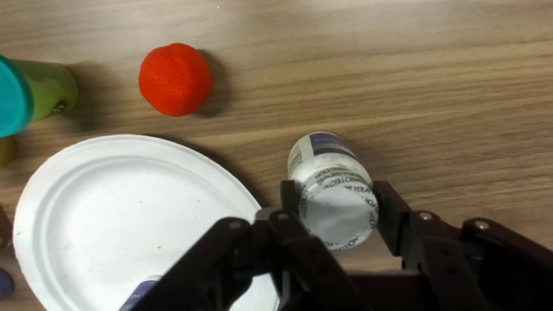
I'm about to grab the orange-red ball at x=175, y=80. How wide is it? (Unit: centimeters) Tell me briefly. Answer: The orange-red ball at x=175, y=80: about 4.4 cm.
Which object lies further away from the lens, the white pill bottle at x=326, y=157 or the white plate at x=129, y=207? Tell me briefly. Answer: The white plate.
